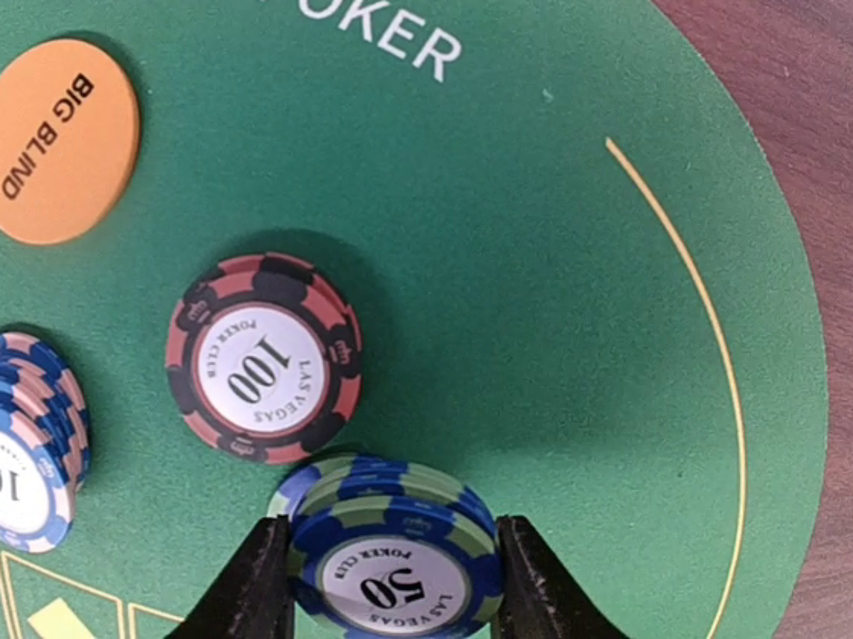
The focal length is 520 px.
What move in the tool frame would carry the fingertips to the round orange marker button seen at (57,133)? 0.077 m to the left, 0.076 m up, 0.042 m forward
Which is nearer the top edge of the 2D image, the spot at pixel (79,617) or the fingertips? the fingertips
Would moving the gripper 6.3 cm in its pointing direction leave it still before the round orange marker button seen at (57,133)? nope
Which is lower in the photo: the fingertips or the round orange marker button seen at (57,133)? the fingertips
